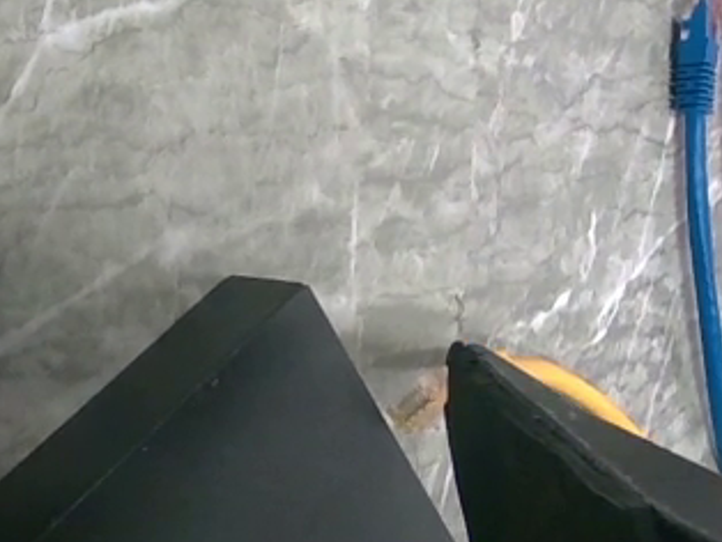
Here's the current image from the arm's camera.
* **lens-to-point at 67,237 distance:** 157 mm
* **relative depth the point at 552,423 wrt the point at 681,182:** -183 mm
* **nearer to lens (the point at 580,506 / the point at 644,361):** The point at 580,506
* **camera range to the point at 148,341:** 169 mm
